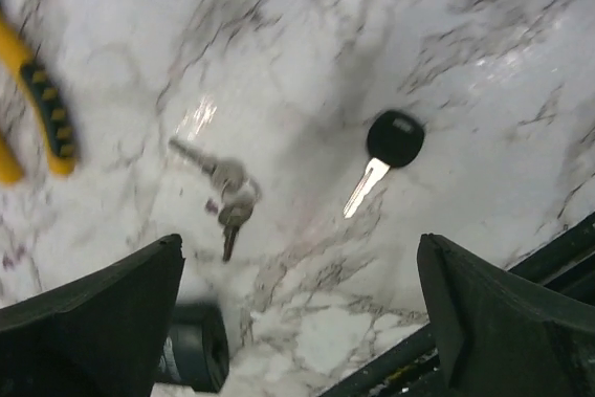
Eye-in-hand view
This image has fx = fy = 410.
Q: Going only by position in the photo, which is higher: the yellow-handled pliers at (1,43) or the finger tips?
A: The yellow-handled pliers at (1,43).
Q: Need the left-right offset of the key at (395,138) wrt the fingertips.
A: Right by 4.4 cm.
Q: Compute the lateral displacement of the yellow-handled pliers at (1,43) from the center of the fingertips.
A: Left by 15.0 cm.
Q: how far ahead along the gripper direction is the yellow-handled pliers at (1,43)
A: 10.3 cm.
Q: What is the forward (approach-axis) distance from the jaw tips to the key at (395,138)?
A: 7.2 cm.
